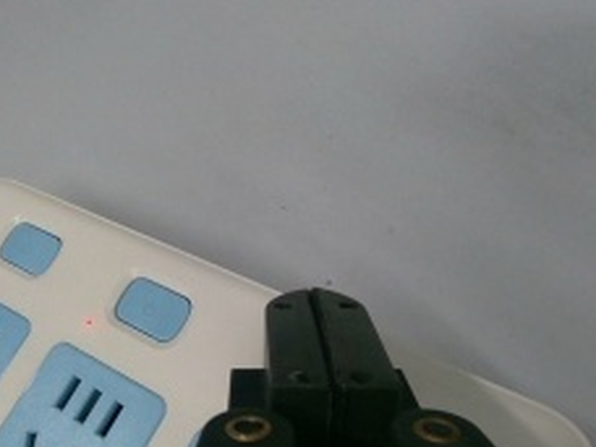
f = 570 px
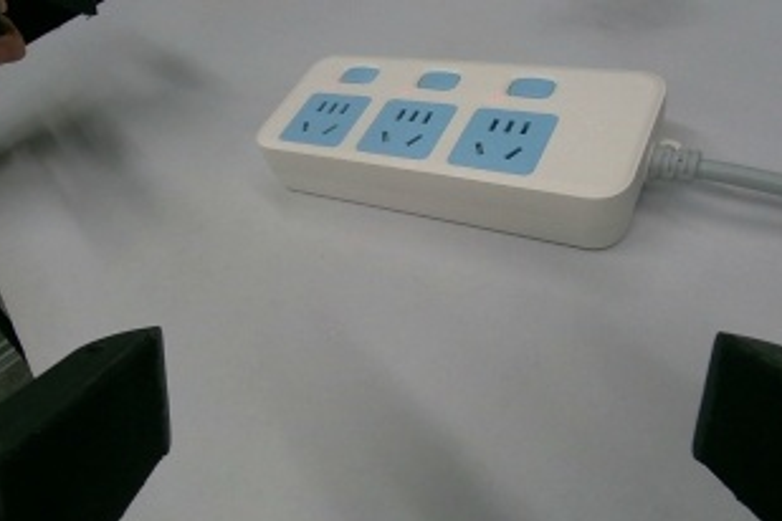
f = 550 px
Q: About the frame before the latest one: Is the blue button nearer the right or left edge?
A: Left.
